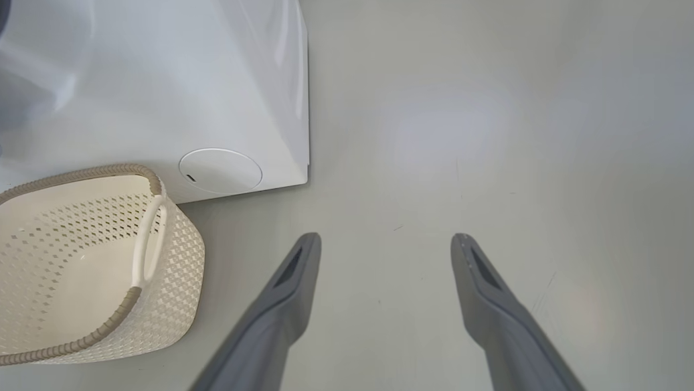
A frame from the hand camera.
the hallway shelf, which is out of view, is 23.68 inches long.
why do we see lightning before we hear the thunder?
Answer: light travels much faster than sound, so the flash reaches us first.
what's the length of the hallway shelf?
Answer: the hallway shelf is 23.68 inches long.
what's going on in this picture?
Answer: a gripper's two grey fingers reach out over a plain grey floor, with an empty cream basket beside a white appliance on the left.
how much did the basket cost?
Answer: can't tell from the photo
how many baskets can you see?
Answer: just one
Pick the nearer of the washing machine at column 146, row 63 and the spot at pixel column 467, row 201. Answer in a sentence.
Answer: Of the washing machine at column 146, row 63 and the spot at pixel column 467, row 201, the one in front from the camera's view is the washing machine at column 146, row 63.
